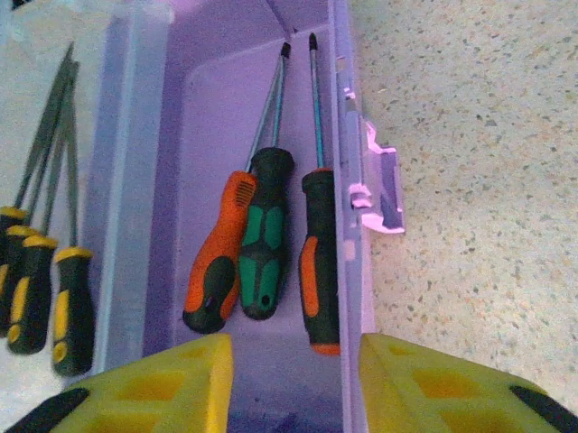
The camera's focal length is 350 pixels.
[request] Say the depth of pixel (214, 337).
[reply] 0.086 m.
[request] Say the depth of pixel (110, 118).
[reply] 0.214 m.
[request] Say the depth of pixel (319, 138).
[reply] 0.215 m.
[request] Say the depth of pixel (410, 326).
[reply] 0.185 m.
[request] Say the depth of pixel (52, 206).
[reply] 0.200 m.
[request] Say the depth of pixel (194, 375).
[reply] 0.068 m.
